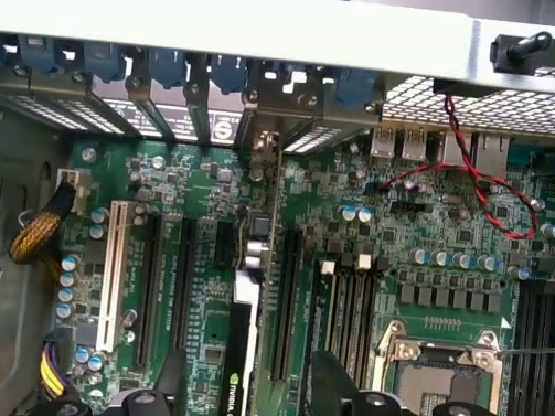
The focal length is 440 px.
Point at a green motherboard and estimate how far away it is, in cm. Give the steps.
Pixel: (396, 280)
Edge pixels: (59, 297), (517, 305)
Apparent span = √((517 - 59)² + (305 - 297)²) = 458 px
Real span ≈ 27.2 cm
Distance from the camera = focal length · real span / apparent span = 440 · 27.2 / 458 = 26.1 cm
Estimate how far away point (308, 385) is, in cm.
25.5
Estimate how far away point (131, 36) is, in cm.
10.8
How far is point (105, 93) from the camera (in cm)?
16.3
